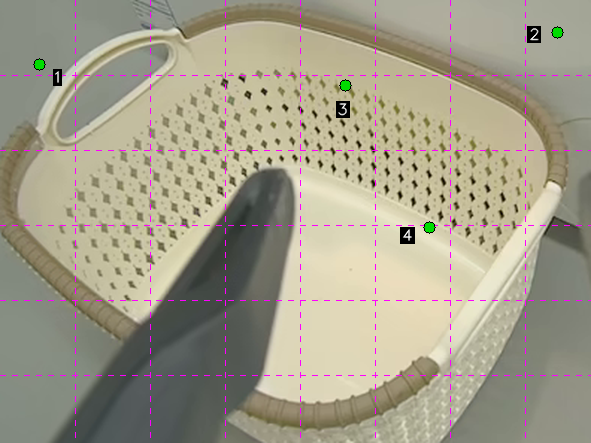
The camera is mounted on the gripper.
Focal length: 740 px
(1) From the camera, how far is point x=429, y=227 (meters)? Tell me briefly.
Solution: The distance from the camera to point x=429, y=227 is 0.498 m.
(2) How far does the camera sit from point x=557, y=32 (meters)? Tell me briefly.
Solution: Point x=557, y=32 has a depth from the camera of 0.354 m.
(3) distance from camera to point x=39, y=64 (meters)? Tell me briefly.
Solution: The z-distance from the camera to point x=39, y=64 is 0.720 m.
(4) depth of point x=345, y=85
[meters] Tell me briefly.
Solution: Point x=345, y=85 has a depth from the camera of 0.482 m.
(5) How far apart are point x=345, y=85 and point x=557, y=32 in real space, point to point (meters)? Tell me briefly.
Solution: Between point x=345, y=85 and point x=557, y=32, the distance is 0.163 m.
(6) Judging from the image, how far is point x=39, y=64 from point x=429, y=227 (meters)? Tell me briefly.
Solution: A straight line from point x=39, y=64 to point x=429, y=227 would be 0.426 m long.
